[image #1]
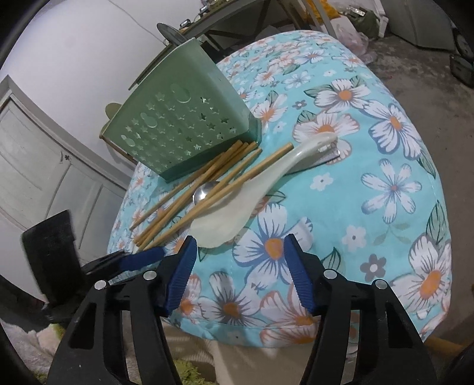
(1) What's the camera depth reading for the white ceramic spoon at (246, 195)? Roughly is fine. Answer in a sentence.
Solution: The white ceramic spoon at (246, 195) sits about 173 mm away.
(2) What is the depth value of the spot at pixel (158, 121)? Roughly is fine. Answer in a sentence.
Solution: The depth is 183 mm.
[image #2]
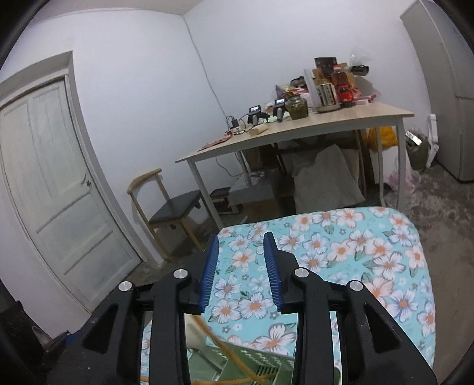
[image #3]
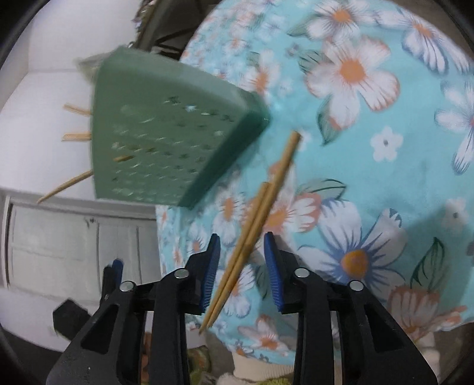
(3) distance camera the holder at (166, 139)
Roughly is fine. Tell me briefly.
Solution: 138 mm, roughly.
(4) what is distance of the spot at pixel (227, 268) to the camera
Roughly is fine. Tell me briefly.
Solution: Maybe 160 mm.
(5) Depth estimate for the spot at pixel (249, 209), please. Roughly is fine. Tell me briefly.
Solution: About 149 mm from the camera.
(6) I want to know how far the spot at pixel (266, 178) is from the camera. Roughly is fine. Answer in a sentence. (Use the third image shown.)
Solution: That's 136 mm.
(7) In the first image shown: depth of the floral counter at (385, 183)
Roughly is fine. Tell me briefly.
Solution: About 103 mm.
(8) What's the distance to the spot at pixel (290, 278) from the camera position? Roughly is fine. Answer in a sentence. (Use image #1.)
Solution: The depth is 119 mm.
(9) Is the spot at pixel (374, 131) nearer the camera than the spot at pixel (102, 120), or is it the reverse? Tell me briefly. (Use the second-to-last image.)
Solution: The spot at pixel (102, 120).
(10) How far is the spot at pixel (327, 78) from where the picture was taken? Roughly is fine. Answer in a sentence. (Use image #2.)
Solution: It's 1145 mm away.
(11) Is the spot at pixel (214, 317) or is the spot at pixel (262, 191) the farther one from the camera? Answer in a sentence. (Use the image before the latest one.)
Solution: The spot at pixel (262, 191) is further.
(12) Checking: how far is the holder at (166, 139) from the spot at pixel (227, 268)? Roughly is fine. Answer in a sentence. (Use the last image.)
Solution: I get 127 mm.
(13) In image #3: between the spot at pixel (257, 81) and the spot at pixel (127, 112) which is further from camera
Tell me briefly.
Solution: The spot at pixel (257, 81), by depth.
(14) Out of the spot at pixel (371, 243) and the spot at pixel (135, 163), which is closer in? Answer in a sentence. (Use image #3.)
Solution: I'd say the spot at pixel (371, 243).
